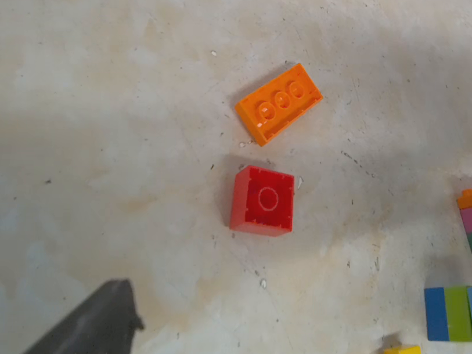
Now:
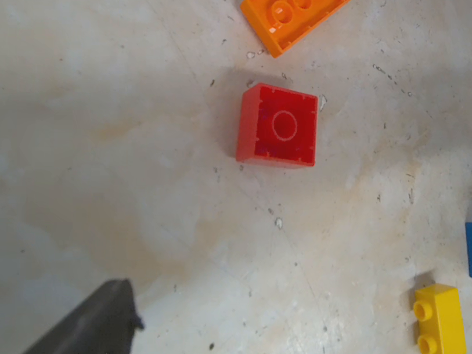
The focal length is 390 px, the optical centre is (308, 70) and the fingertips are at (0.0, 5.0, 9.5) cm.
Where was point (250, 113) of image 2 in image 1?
[241, 189]
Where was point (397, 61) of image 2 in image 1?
[362, 148]
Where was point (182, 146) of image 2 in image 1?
[187, 217]
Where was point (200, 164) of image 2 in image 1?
[200, 232]
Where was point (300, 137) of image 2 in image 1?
[280, 208]
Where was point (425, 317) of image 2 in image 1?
out of view
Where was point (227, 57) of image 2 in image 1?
[223, 147]
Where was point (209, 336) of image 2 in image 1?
out of view
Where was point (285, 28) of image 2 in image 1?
[269, 123]
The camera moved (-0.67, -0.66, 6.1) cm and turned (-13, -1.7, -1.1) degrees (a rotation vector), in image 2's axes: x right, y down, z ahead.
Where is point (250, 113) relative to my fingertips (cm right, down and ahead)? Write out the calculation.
Match in image 1: (241, 189)
Lens distortion: small, but non-square pixels can throw off triangulation
Estimated depth: about 17.6 cm
Right of the camera = (x - centre x) * depth / focal length = (250 - 308) * 17.6 / 390 = -2.6 cm
Down from the camera = (y - centre y) * depth / focal length = (113 - 70) * 17.6 / 390 = 1.9 cm
Offset = (right, down, depth) - fingertips = (-2.6, 1.9, 17.6) - (0.0, 5.0, 9.5) = (-2.6, -3.1, 8.1) cm
Between the fingers? no
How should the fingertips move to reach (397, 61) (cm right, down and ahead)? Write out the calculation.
Match in image 1: (362, 148)
Lens distortion: small
Without the rotation = (362, 148) rotated by (13, 1.7, 1.1) degrees = (372, 60)
Disparity in x = 372 - 397 = -25 px
Pixels from centre = 372 - 308 = 64 px
Depth = (focal length * move right - pixels from centre * move ahead) / disparity = (390 * (-0.67) - 64 * 6.1) / (-25) = (-261.3 - 390.4) / (-25) = -651.7 / (-25) = 26.1 cm
Right of the camera = (x - centre x) * depth / focal length = (397 - 308) * 26.1 / 390 = 6.0 cm
Down from the camera = (y - centre y) * depth / focal length = (61 - 70) * 26.1 / 390 = -0.6 cm
Offset = (right, down, depth) - fingertips = (6.0, -0.6, 26.1) - (0.0, 5.0, 9.5) = (6.0, -5.6, 16.6) cm
Between the fingers? no
